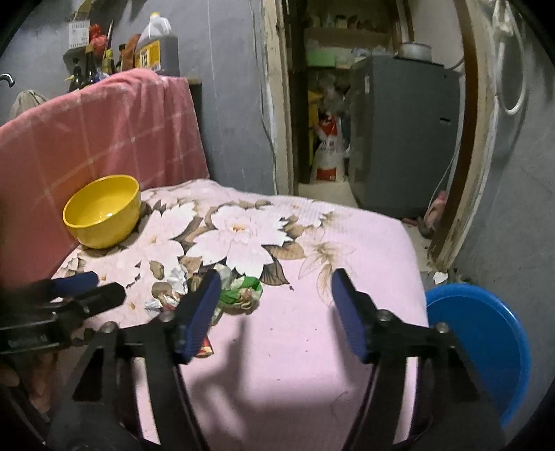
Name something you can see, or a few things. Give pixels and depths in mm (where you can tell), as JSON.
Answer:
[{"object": "blue basin", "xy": [486, 347]}, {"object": "grey cabinet", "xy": [402, 138], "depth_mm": 800}, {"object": "green wrapper", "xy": [239, 291], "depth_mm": 153}, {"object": "pink checked cloth", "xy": [86, 138]}]

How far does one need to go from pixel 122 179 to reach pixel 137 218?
0.09 m

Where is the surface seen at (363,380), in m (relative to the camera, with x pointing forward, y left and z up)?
(0.099, -0.058, -0.102)

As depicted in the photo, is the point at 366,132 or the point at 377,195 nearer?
the point at 366,132

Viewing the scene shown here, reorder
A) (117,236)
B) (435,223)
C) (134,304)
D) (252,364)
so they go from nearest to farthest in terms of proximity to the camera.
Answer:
1. (252,364)
2. (134,304)
3. (117,236)
4. (435,223)

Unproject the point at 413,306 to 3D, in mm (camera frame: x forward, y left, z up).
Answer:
(142, -119, -73)

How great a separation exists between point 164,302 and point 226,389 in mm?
88

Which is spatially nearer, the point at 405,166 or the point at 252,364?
the point at 252,364

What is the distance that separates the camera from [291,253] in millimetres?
193

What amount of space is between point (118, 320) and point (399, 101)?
109.5 cm

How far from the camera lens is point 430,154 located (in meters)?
0.80

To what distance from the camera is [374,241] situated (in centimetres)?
20.8

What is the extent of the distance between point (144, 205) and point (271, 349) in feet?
1.02

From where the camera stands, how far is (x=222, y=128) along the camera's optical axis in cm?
60.5

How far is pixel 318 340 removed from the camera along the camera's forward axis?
0.424 ft

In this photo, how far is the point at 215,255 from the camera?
0.700 feet

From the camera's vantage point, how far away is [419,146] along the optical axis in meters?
0.80

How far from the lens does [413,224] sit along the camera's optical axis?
1011mm
